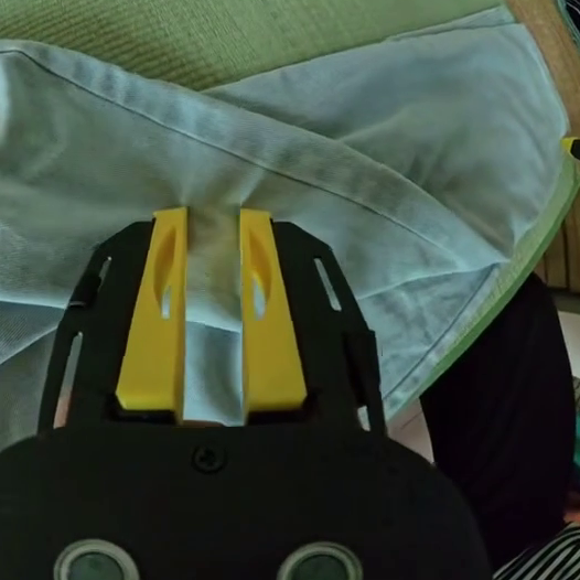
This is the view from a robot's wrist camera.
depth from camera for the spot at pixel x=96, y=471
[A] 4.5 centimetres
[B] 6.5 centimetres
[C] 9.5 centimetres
A
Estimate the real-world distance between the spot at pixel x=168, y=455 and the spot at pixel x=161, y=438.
0.4 centimetres
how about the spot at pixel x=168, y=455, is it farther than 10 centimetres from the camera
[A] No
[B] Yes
A
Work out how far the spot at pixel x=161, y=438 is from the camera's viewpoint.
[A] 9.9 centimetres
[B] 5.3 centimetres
B
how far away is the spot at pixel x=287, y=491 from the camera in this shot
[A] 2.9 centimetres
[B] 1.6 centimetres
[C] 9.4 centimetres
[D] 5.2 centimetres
D
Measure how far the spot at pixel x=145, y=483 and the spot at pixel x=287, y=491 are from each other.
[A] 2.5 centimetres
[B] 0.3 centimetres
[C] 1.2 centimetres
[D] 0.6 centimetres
A
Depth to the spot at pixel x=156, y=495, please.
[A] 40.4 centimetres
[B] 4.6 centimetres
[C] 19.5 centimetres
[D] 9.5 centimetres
B
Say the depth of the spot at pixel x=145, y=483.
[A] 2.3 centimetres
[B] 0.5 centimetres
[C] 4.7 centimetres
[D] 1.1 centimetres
C
